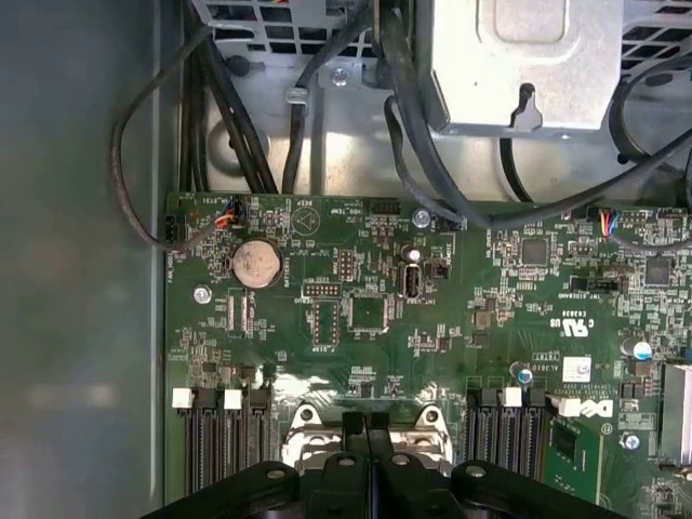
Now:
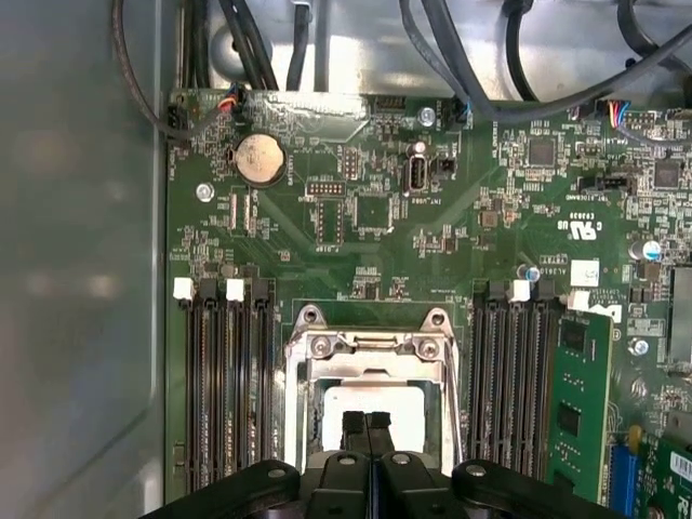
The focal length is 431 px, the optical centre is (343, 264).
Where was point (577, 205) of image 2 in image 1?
[570, 304]
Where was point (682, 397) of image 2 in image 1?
[673, 489]
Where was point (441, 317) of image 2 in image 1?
[435, 414]
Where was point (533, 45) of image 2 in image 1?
[527, 140]
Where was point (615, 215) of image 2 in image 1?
[607, 312]
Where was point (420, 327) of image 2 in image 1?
[414, 424]
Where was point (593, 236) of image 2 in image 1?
[584, 333]
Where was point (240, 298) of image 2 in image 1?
[238, 407]
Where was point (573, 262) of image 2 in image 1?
[565, 358]
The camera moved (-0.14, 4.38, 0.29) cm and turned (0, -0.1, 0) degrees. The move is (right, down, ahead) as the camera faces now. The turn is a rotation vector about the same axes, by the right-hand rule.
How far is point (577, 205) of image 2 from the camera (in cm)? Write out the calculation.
Match in image 1: (570, 304)
Lens distortion: small
With the camera's turn undone = (570, 304) rotated by (0, 0.1, 0) degrees = (571, 304)
Shift in y = 304 - 205 = 99 px
Pixels from centre = 304 - 264 = 40 px
Depth = (focal length × move down - pixels from centre × move ahead) / shift = (431 × 4.38 - 40 × 0.29) / 99 = (1887.78 - 11.6) / 99 = 1876.18 / 99 = 19.0 cm
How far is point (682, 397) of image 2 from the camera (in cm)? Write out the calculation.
Match in image 1: (673, 489)
Lens distortion: small
With the camera's turn undone = (673, 489) rotated by (0, 0.1, 0) degrees = (674, 489)
Shift in y = 489 - 397 = 92 px
Pixels from centre = 489 - 264 = 225 px
Depth = (focal length × move down - pixels from centre × move ahead) / shift = (431 × 4.38 - 225 × 0.29) / 92 = (1887.78 - 65.25) / 92 = 1822.53 / 92 = 19.8 cm
